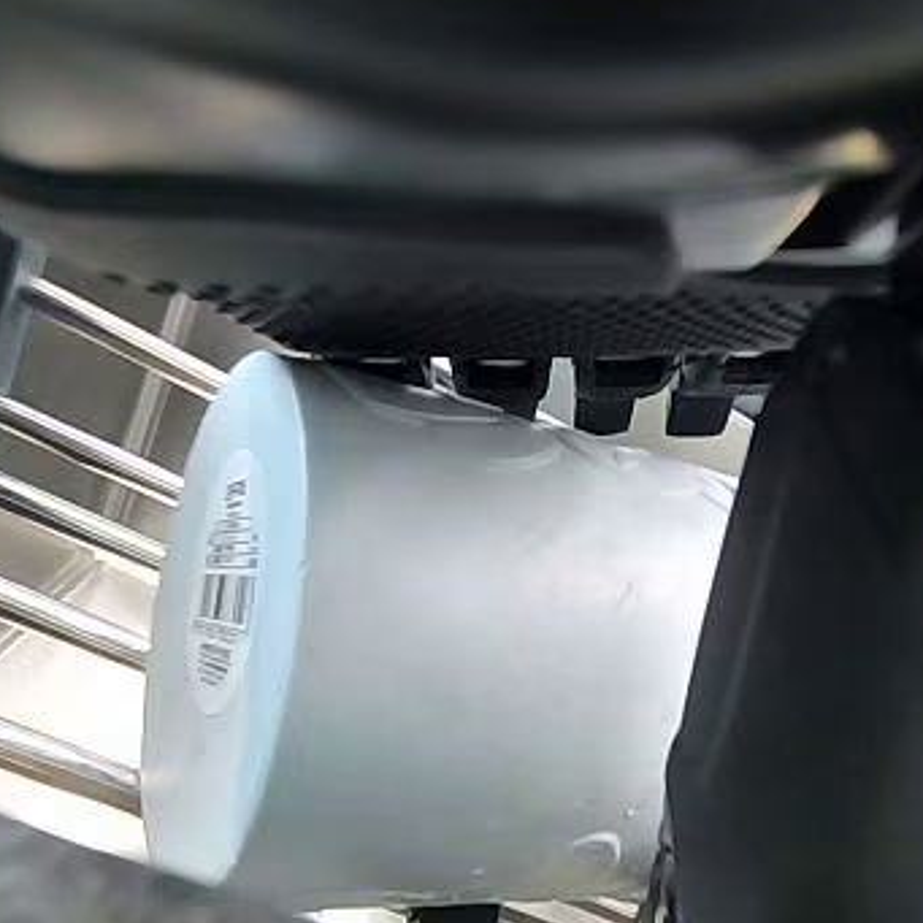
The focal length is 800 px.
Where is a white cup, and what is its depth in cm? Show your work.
Location: (434, 672)
Endpoints: (365, 904), (476, 405)
Apparent size = √((476 - 365)² + (904 - 405)²) = 511 px
Real size ≈ 5.3 cm
Distance = focal length · real size / apparent size = 800 · 5.3 / 511 = 8.3 cm
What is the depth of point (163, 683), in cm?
9.6
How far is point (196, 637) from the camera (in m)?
0.09
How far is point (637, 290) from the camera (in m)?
0.06
